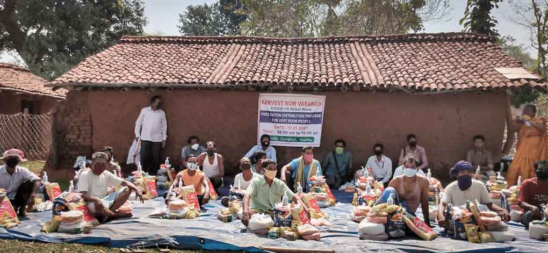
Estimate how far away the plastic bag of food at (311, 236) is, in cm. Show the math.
Edge pixels: (300, 236), (320, 236)
True span ≈ 26.7 cm
Apparent span = 320 - 300 = 20 px
Focal length ≈ 450 px
Depth = focal length * true span / apparent span = 450 * 26.7 / 20 = 600.8 cm
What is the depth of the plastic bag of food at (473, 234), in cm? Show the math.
Edge pixels: (470, 223), (474, 242)
True span ≈ 24.3 cm
Apparent span = sqrt((474 - 470)^2 + (242 - 223)^2) = 19 px
Depth = focal length * true span / apparent span = 450 * 24.3 / 19 = 575.5 cm
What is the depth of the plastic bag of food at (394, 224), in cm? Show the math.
Edge pixels: (395, 213), (395, 238)
True span ≈ 31.7 cm
Apparent span = 238 - 213 = 25 px
Depth = focal length * true span / apparent span = 450 * 31.7 / 25 = 570.6 cm
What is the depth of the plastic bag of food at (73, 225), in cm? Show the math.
Edge pixels: (58, 227), (85, 225)
True span ≈ 35.6 cm
Apparent span = sqrt((85 - 58)^2 + (227 - 225)^2) = 27 px
Depth = focal length * true span / apparent span = 450 * 35.6 / 27 = 593.3 cm
